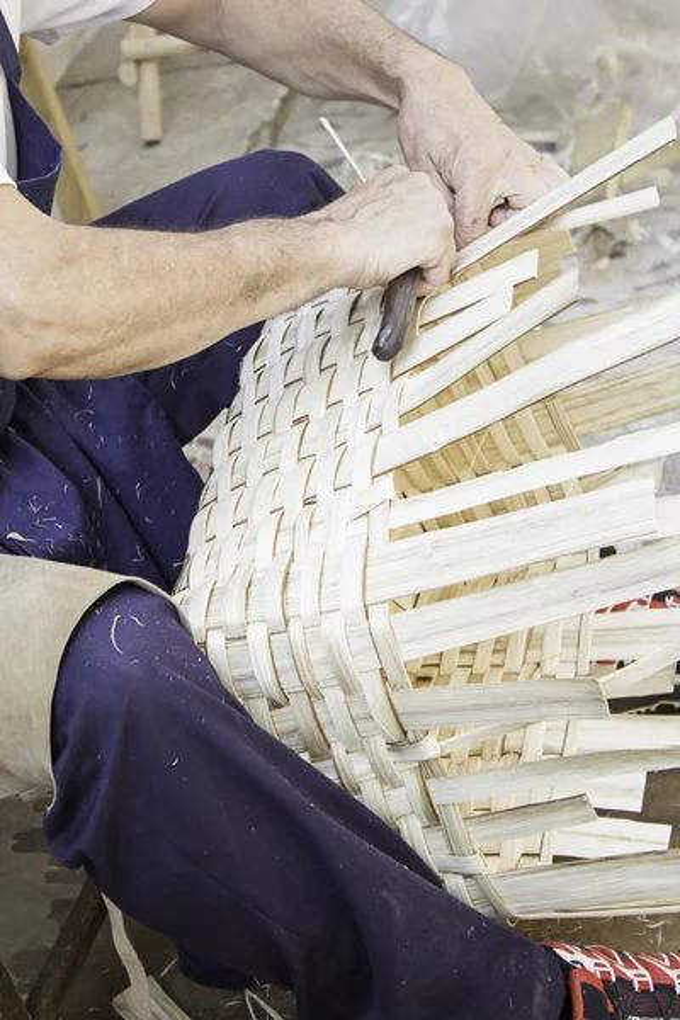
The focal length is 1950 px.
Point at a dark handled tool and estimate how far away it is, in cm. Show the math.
Position in the image: (393, 293)
Edges: (325, 118), (402, 347)
Size in the image = √((402 − 325)² + (347 − 118)²) = 242 px
Real size ≈ 18.0 cm
Depth = focal length × real size ÷ size in the image = 1950 × 18.0 ÷ 242 = 145.0 cm
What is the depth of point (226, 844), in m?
1.304
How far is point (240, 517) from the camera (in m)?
1.457
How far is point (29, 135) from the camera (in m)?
1.523
